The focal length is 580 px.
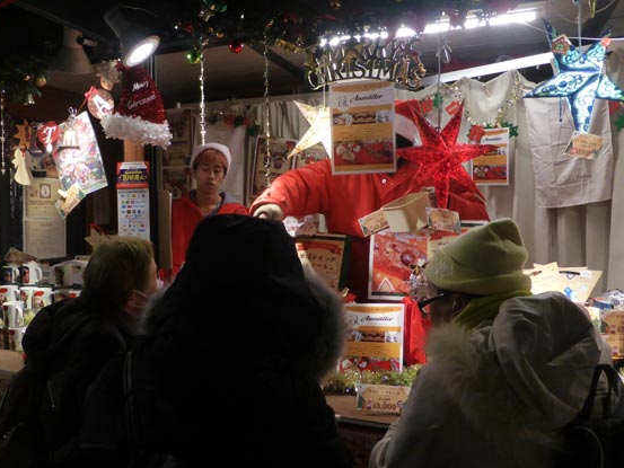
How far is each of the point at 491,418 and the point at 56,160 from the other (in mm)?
3029

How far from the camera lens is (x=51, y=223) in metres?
4.09

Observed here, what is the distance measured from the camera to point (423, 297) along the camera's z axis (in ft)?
7.89

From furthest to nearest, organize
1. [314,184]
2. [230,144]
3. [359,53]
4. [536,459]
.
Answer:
[230,144] → [314,184] → [359,53] → [536,459]

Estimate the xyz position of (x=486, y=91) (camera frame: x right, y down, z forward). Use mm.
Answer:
(1194, -970, 4007)

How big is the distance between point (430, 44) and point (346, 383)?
260 centimetres

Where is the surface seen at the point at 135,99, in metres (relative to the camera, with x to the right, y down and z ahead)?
(-0.89, -0.68, 2.92)

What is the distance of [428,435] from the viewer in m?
1.35

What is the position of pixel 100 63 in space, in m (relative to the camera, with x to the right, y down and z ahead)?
(-1.20, -0.97, 3.29)

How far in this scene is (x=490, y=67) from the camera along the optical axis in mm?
3847

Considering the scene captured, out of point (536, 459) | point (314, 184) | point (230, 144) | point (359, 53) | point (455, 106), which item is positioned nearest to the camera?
point (536, 459)

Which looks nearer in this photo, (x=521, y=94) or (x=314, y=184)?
(x=314, y=184)

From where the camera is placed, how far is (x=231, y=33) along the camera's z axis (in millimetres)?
2668

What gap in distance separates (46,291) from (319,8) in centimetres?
218

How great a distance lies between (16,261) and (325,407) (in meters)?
3.04

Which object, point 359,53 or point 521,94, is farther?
point 521,94

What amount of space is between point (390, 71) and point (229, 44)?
834 millimetres

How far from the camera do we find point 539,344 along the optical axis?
128 cm

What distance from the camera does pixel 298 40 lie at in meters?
2.57

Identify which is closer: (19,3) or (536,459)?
(536,459)

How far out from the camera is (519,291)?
5.03ft

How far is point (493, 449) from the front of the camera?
129 centimetres

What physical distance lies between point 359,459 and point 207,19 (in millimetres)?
1974
